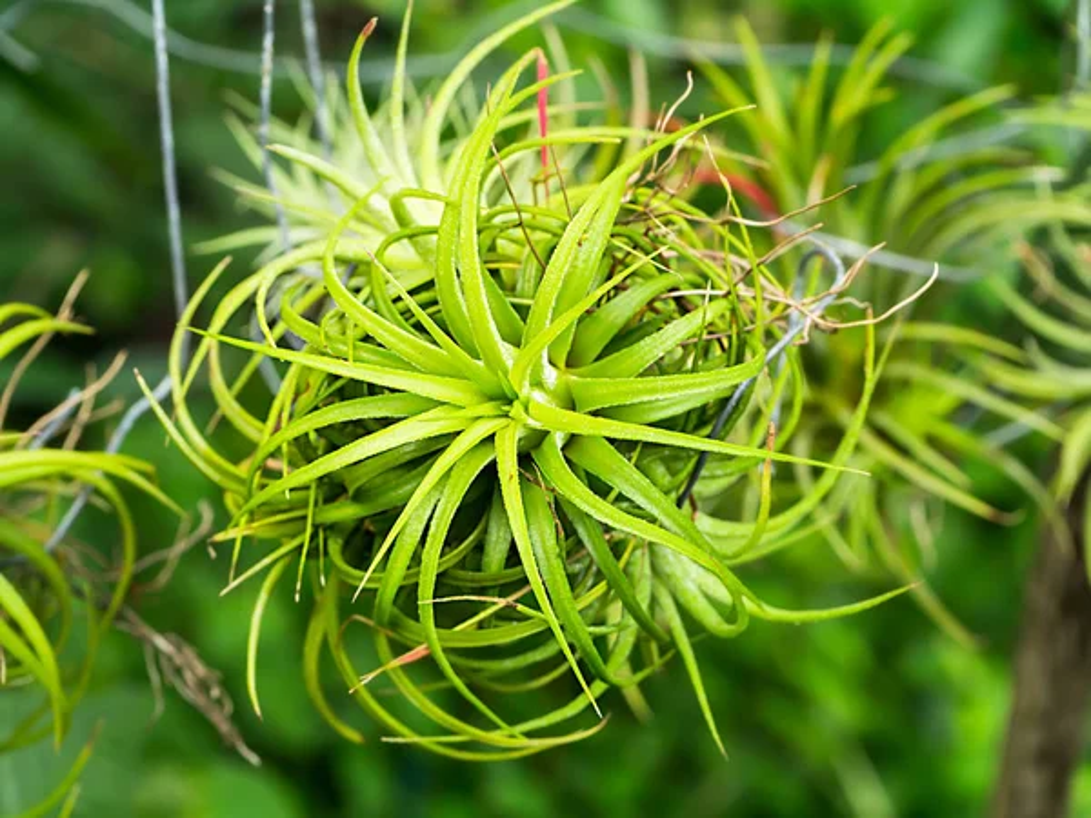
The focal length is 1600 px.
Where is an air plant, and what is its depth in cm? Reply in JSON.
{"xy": [920, 235], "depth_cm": 51.9}
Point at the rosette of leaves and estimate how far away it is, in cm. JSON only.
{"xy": [500, 426], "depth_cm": 30.6}
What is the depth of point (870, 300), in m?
0.513
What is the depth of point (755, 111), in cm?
51.4
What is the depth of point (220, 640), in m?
0.700
